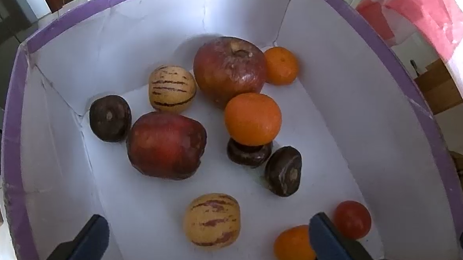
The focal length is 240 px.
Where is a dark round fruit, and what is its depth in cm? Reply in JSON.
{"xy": [111, 114], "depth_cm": 20.2}
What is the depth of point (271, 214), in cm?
20.7
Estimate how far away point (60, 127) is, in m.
0.172
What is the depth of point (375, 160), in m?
0.190
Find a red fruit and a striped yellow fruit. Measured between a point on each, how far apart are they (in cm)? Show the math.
Red fruit: at (351, 217), depth ~ 18.5 cm
Striped yellow fruit: at (172, 84), depth ~ 19.6 cm
Offset across the image ~ 19.5 cm
Depth offset = 19.6 - 18.5 = 1.1 cm
Total distance = sqrt(offset across the image**2 + depth offset**2) = sqrt(19.5**2 + 1.1**2) = 19.5 cm
